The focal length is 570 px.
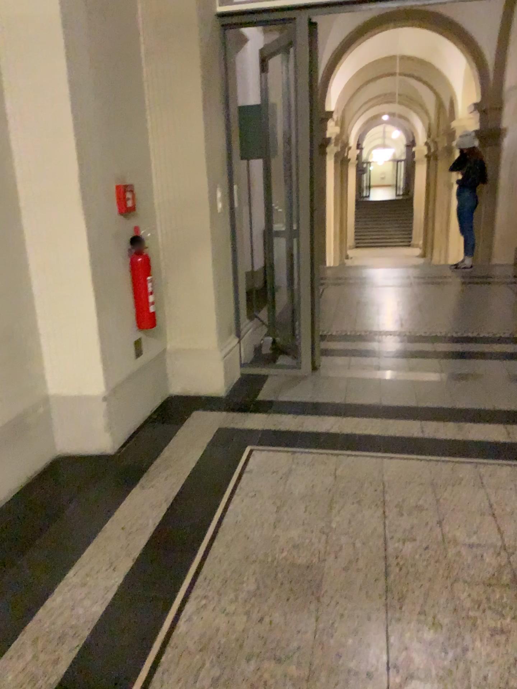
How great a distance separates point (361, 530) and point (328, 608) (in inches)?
16.8

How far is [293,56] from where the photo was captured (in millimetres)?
3291

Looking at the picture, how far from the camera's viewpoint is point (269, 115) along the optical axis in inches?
172

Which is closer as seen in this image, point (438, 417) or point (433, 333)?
point (438, 417)

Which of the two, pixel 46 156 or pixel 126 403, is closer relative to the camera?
pixel 46 156

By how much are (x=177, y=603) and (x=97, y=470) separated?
987mm

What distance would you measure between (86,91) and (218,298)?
1.38 m

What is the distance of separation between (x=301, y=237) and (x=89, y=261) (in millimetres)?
1534

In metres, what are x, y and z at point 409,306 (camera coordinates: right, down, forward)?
(1.32, -0.26, 4.96)

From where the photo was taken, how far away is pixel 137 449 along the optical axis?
279 centimetres

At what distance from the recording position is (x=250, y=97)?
4160mm

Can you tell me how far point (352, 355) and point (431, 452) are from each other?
1.53 meters

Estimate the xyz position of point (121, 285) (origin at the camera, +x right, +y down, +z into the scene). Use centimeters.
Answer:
(-68, -26, 286)

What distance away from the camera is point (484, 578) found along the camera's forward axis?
5.93 feet

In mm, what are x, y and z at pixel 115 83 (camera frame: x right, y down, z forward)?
(-681, -1221, 2738)

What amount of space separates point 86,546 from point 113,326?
110 cm

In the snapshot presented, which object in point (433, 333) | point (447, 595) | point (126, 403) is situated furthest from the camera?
point (433, 333)

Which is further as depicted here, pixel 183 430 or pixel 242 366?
pixel 242 366

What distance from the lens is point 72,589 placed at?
1812 millimetres

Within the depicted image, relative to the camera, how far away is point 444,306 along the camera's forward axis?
4875 millimetres

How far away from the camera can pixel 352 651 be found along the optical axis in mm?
1541

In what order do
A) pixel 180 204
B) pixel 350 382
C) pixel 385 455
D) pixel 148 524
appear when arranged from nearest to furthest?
pixel 148 524 → pixel 385 455 → pixel 180 204 → pixel 350 382

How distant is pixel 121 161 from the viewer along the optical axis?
283 centimetres
